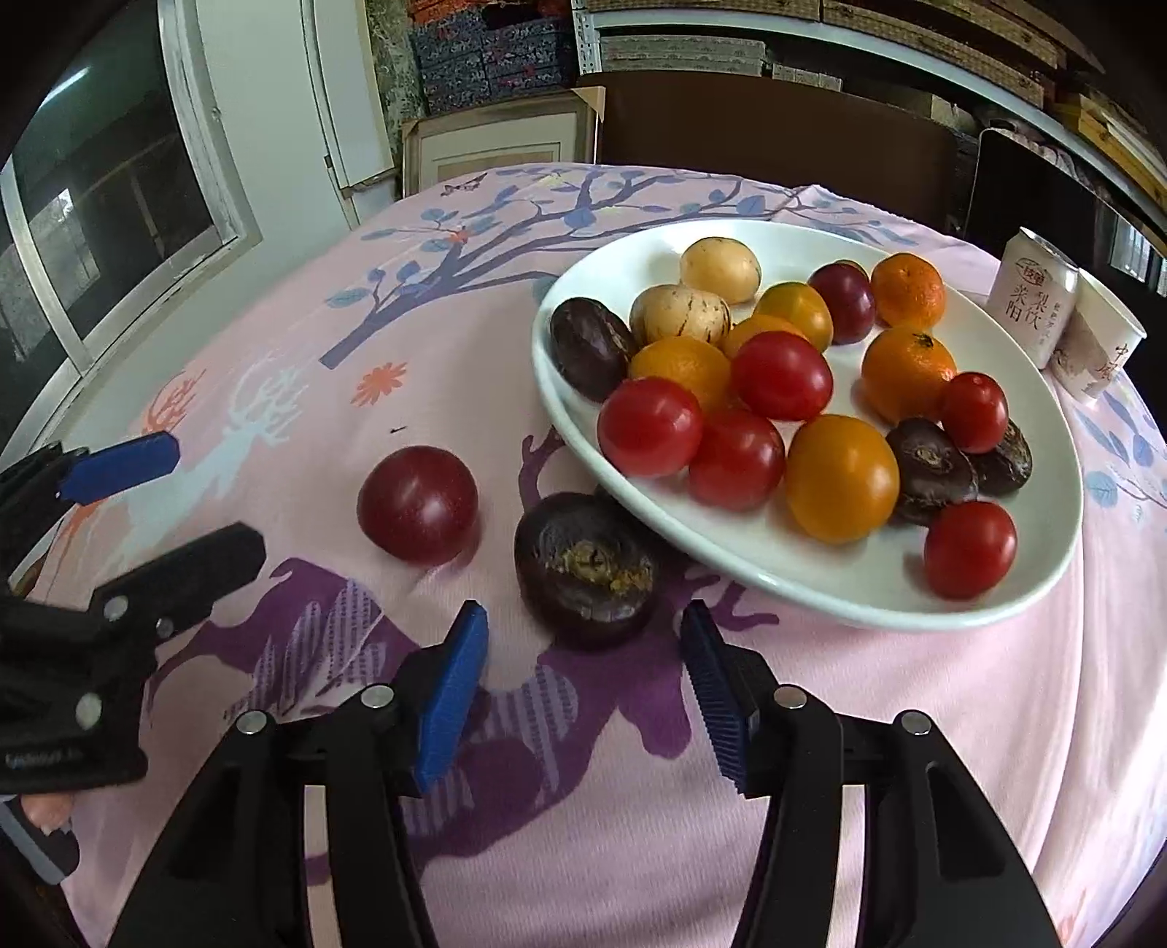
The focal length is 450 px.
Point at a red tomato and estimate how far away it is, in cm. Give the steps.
Location: (650, 423)
Edge pixels: (597, 427), (702, 427)
Span in the image = 702 − 597 = 105 px
True span ≈ 2.8 cm
Distance from the camera = focal length × true span / span in the image = 450 × 2.8 / 105 = 12.0 cm
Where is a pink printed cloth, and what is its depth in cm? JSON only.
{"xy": [585, 817], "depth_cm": 9.7}
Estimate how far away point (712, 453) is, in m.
0.122
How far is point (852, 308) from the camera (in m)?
0.169
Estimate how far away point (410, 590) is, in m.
0.141
